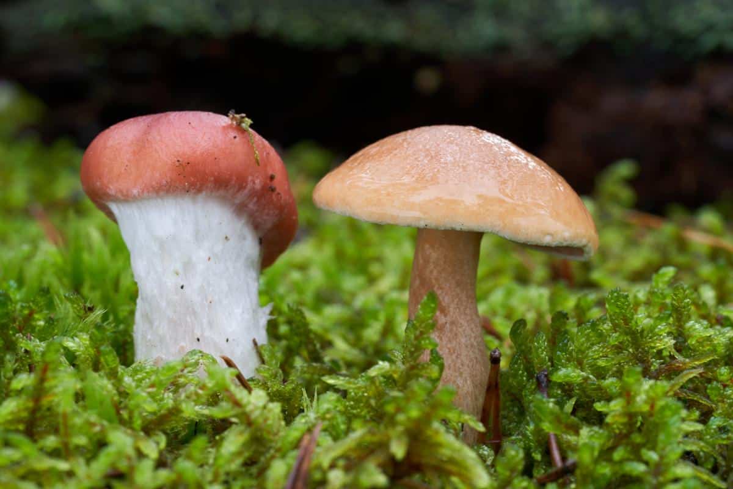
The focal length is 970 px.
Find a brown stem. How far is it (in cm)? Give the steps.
Pixel: (454, 312)
Edges: (439, 230), (474, 441)
Apparent size = √((474 − 439)² + (441 − 230)²) = 214 px
Physical size ≈ 3.6 cm
Depth = focal length × physical size ÷ apparent size = 970 × 3.6 ÷ 214 = 16.3 cm
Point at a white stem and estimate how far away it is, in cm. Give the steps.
Pixel: (193, 278)
Edges: (161, 197), (245, 375)
Apparent size = √((245 − 161)² + (375 − 197)²) = 197 px
Physical size ≈ 3.3 cm
Depth = focal length × physical size ÷ apparent size = 970 × 3.3 ÷ 197 = 16.2 cm
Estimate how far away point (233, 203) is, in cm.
16.1
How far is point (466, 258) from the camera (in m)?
0.16
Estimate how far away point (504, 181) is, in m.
0.14
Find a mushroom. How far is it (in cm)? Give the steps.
Pixel: (458, 222)
Edges: (412, 129), (473, 440)
Apparent size = √((473 − 412)² + (440 − 129)²) = 317 px
Physical size ≈ 4.8 cm
Depth = focal length × physical size ÷ apparent size = 970 × 4.8 ÷ 317 = 14.7 cm
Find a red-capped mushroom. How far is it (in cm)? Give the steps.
Pixel: (193, 228)
Edges: (167, 113), (244, 373)
Apparent size = √((244 − 167)² + (373 − 113)²) = 271 px
Physical size ≈ 4.5 cm
Depth = focal length × physical size ÷ apparent size = 970 × 4.5 ÷ 271 = 16.1 cm
